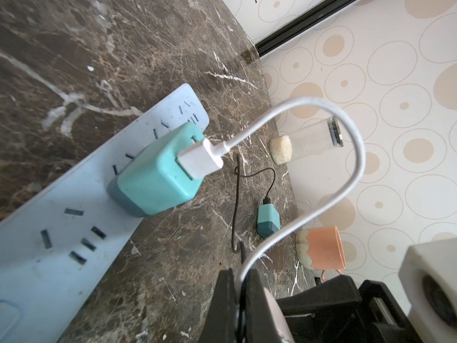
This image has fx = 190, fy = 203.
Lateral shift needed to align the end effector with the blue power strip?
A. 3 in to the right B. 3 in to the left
B.
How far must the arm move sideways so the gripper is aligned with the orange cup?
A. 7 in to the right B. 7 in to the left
A.
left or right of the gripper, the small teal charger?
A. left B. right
B.
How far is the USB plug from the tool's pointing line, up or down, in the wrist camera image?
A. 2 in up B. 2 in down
A.
